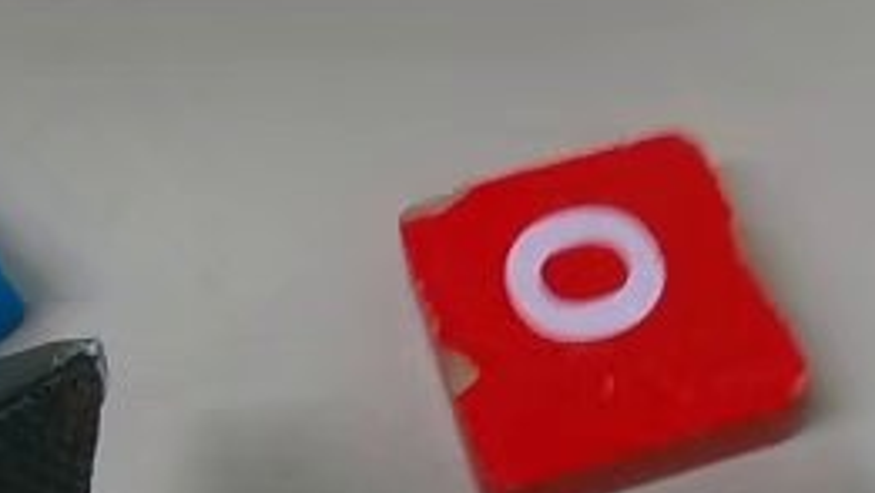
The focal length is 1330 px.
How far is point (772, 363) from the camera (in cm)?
11.6
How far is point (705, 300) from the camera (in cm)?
12.0
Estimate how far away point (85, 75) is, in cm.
14.8
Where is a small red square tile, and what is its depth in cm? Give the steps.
Location: (611, 340)
Edge pixels: (558, 162), (659, 471)
Size in the image = √((659 - 558)² + (471 - 162)²) = 325 px
Actual size ≈ 3.1 cm
Depth = focal length × actual size / size in the image = 1330 × 3.1 / 325 = 12.7 cm
